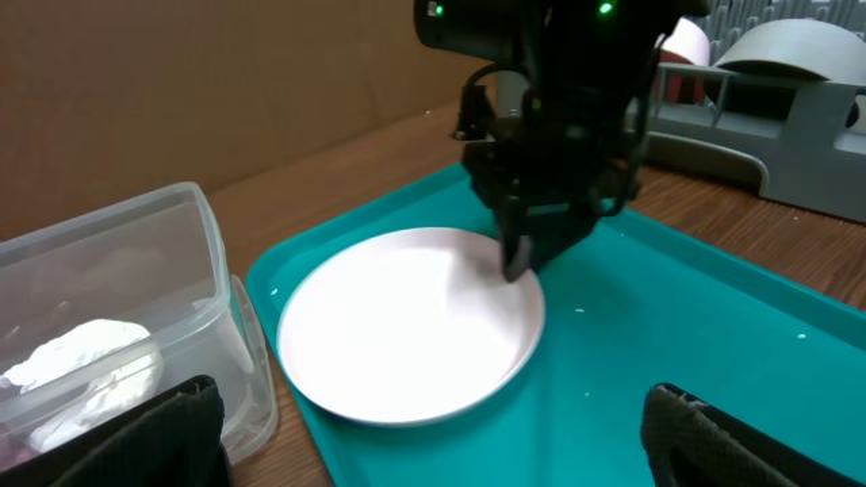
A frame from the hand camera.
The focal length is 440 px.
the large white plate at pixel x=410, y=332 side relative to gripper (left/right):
left
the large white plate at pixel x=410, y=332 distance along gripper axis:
18.6cm
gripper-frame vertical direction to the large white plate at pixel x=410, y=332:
down
